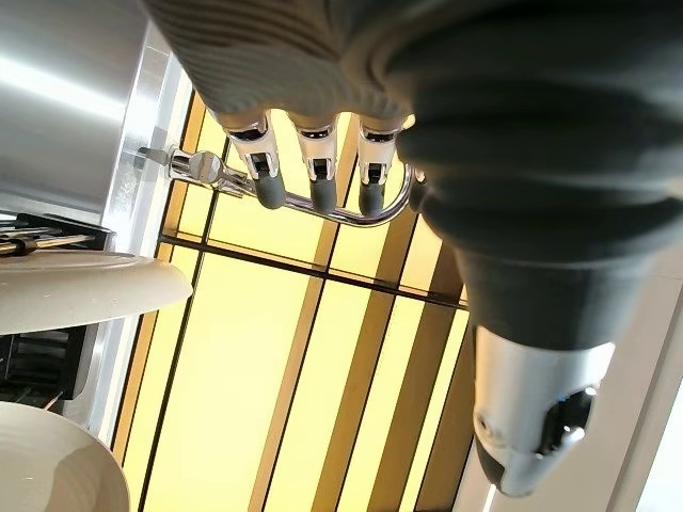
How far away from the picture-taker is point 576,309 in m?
0.060

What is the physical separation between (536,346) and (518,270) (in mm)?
16

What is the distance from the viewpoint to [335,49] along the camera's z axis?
0.061m

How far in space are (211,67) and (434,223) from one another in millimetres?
63

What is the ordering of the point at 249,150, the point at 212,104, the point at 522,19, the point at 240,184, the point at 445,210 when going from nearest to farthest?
the point at 522,19
the point at 445,210
the point at 212,104
the point at 249,150
the point at 240,184

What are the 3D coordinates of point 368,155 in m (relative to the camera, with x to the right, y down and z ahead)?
(0.010, -0.063, 0.176)

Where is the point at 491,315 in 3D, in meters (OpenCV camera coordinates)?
(0.029, 0.008, 0.069)

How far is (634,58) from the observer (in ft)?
0.134

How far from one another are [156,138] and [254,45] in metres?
0.606

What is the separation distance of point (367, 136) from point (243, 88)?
0.088 metres

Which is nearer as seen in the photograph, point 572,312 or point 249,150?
point 572,312

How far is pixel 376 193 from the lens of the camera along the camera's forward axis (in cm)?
20.0

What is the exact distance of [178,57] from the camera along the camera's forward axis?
3.07 inches

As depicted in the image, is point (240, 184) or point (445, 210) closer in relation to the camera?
point (445, 210)

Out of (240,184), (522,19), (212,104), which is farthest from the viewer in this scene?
(240,184)

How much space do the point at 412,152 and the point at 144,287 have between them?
236 millimetres

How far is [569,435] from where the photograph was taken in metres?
0.070

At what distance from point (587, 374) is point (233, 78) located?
10.1 centimetres

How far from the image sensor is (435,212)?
0.067 m

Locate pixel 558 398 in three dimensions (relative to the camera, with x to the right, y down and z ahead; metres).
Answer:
(0.043, 0.025, 0.068)

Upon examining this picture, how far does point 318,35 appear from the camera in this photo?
6.0cm

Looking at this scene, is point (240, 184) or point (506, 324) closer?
point (506, 324)

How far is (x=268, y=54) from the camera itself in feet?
0.226
